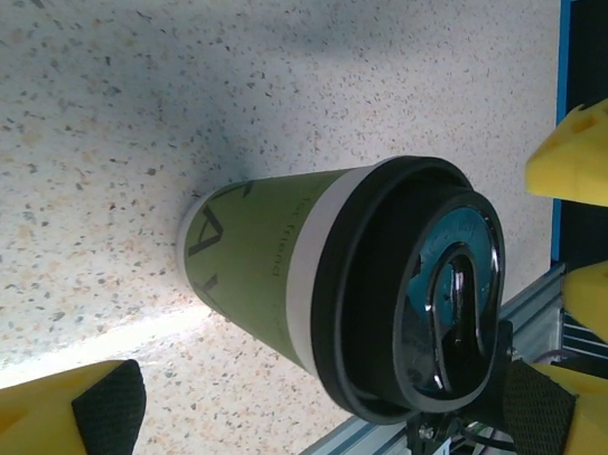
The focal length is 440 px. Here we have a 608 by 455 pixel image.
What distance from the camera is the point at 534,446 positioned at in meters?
0.080

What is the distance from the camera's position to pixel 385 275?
11.6cm

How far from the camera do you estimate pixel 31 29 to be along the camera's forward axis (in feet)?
0.527

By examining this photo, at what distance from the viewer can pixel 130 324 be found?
0.197 metres

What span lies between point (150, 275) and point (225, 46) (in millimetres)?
117

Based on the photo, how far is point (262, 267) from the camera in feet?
0.464

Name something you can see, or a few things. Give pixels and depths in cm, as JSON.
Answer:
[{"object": "olive-green paper cup", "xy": [263, 259], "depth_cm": 14.2}]

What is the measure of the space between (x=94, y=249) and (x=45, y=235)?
0.063 ft

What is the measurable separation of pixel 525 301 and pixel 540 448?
1.692 feet

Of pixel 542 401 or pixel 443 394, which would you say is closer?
pixel 542 401

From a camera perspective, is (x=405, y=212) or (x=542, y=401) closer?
(x=542, y=401)

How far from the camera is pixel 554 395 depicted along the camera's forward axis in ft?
0.242

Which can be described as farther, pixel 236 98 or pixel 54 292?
pixel 236 98

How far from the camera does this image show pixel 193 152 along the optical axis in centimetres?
20.9

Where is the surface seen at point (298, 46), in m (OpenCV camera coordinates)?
(-0.003, -0.103, 0.246)

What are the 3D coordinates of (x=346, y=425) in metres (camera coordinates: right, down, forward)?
(0.031, 0.142, 0.312)

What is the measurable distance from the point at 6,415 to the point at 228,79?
0.180 m

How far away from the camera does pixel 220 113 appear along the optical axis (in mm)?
217
